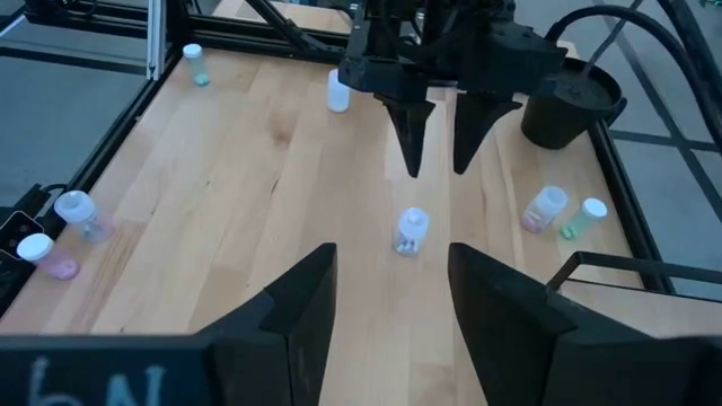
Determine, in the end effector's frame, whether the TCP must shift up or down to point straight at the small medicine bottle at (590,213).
down
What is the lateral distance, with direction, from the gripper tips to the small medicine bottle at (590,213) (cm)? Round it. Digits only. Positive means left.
-27
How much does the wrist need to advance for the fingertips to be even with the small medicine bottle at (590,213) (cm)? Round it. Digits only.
31
